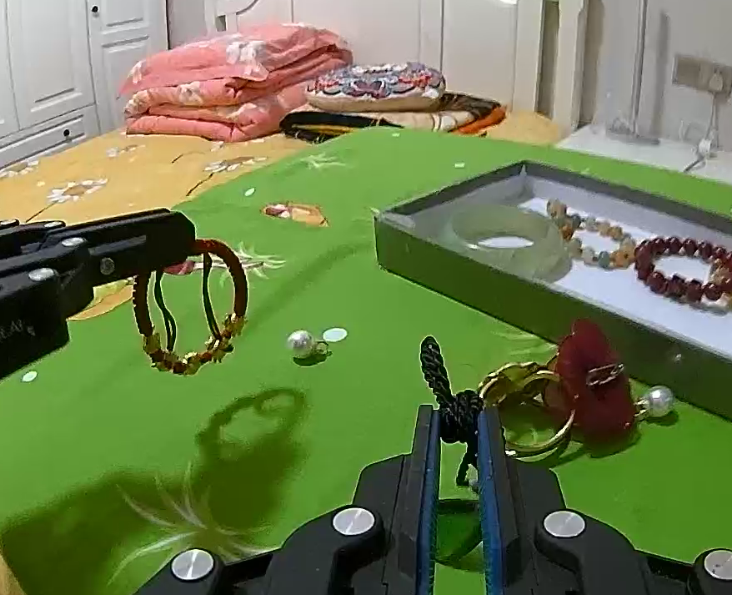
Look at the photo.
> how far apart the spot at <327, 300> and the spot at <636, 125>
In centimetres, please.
135.1 centimetres
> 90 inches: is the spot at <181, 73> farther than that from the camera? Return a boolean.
False
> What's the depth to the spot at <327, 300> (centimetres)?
29.7 centimetres
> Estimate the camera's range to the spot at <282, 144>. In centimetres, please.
131.9 centimetres
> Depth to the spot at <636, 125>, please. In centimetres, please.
127.5 centimetres
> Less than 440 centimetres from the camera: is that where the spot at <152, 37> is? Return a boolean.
True
